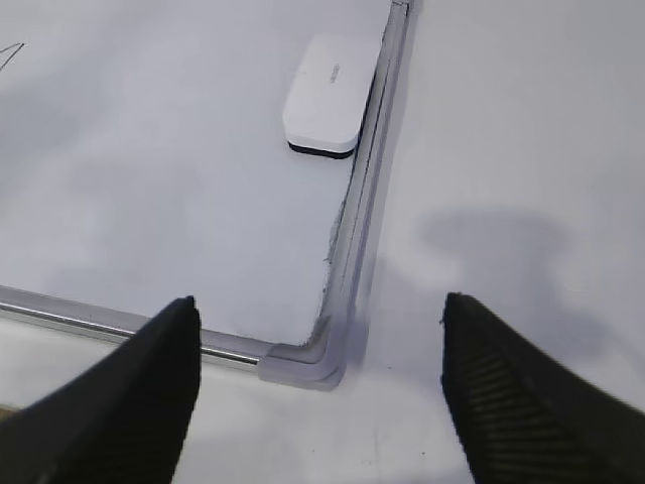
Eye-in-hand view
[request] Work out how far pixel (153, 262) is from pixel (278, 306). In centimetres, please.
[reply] ~9.5 centimetres
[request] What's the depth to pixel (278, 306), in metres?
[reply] ~0.324 metres
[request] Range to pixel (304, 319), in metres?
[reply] ~0.319 metres
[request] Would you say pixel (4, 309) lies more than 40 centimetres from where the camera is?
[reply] No
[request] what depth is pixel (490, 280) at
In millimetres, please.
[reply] ~341 millimetres
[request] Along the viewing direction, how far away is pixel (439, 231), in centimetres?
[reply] ~36.5 centimetres
